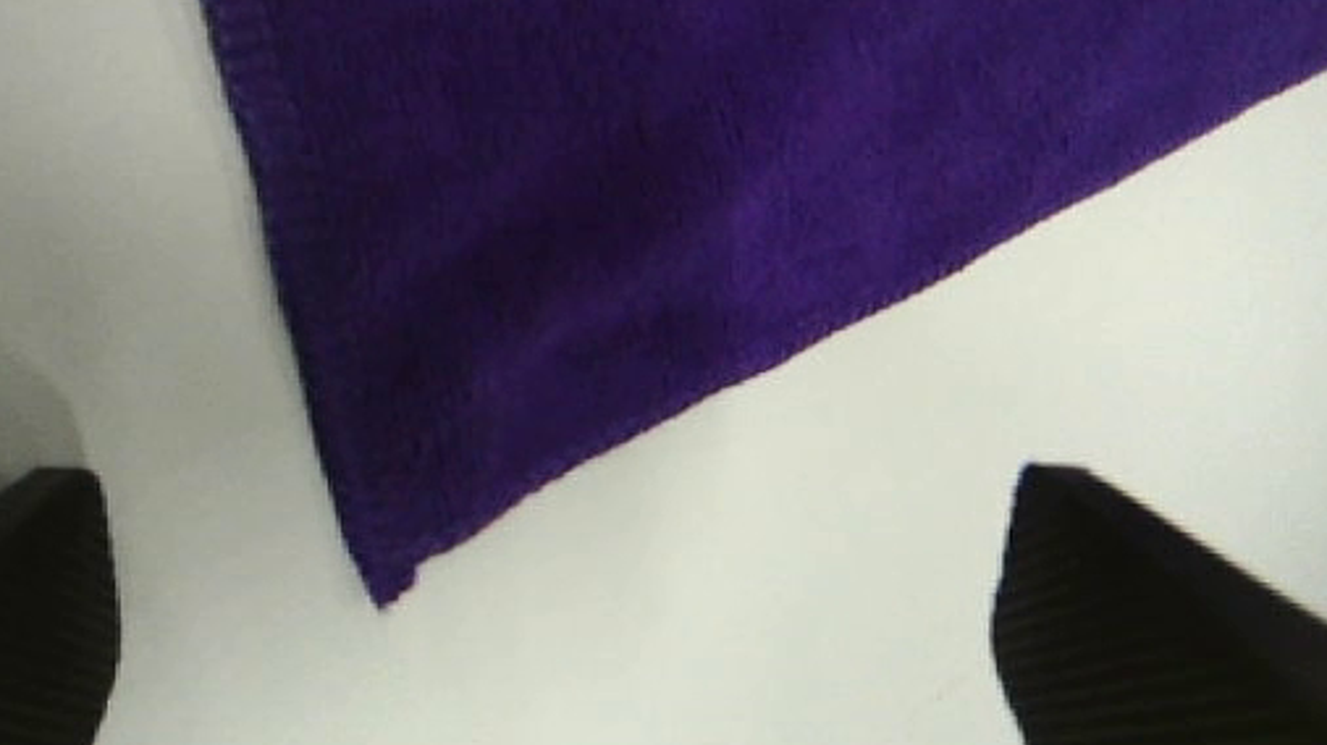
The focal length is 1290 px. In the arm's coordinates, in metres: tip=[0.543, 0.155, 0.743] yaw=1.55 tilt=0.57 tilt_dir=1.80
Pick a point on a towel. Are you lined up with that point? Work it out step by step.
Towel: at (767, 45)
Going straight down, the gripper lands at: (428, 468)
Error right in the picture ~ 0.050 m
Error up in the picture ~ 0.043 m
Picture right, in the arm's axes = (cos(yaw), sin(yaw)) = (cos(1.55), sin(1.55)) = (0.021, 1.000)
Picture up, in the arm's axes = (-sin(yaw), cos(yaw)) = (-1.000, 0.021)
Move = error right * picture right + error up * picture up = 0.050 * (0.021, 1.000) + 0.043 * (-1.000, 0.021) = (-0.042, 0.051) m
New position = tip + move = (0.543, 0.155) + (-0.042, 0.051) = (0.501, 0.206) m
Distance to move = sqrt((-0.042)**2 + 0.051**2) = 0.066 m
Lined up (within 0.02 m)? 0.066 >= 0.02, so no
